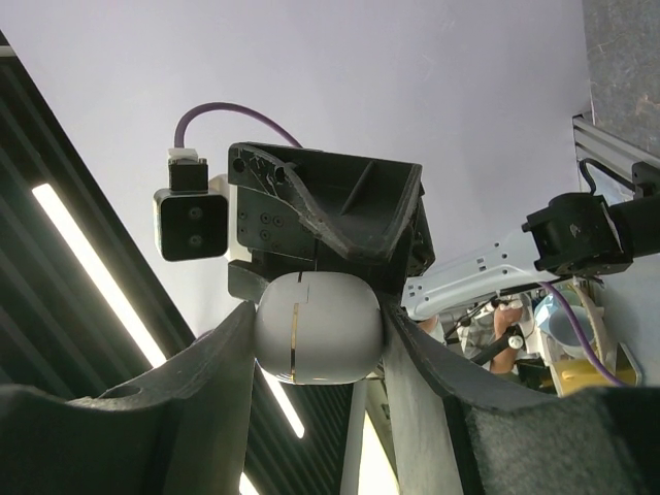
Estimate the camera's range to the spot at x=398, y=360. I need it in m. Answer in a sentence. Measured from the camera, the spot at x=398, y=360 is 0.104 meters away.
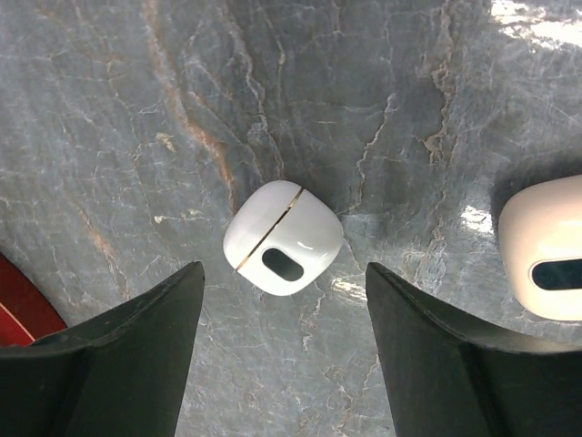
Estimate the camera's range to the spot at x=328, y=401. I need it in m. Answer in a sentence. Measured from the camera, the spot at x=328, y=401 is 0.231 meters away.
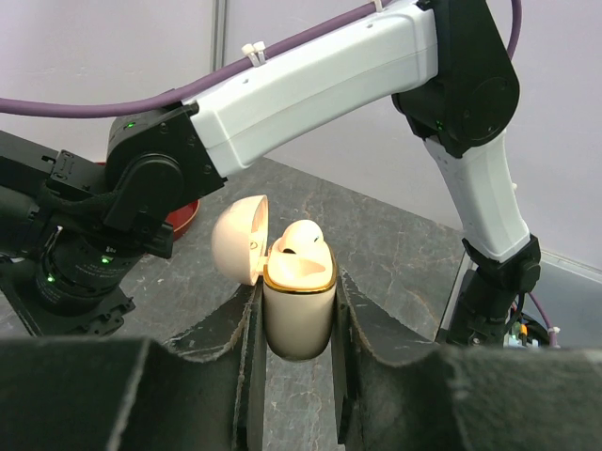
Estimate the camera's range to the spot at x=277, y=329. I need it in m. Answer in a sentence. Measured from the camera, the spot at x=277, y=329 is 0.110 meters away.
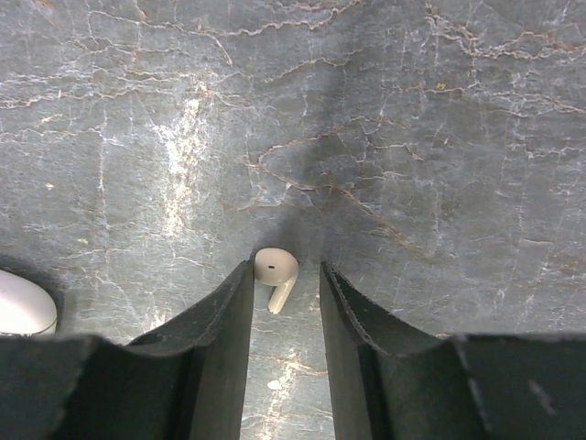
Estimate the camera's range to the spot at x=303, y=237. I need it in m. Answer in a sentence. Measured from the camera, the spot at x=303, y=237 is 0.147 meters away.
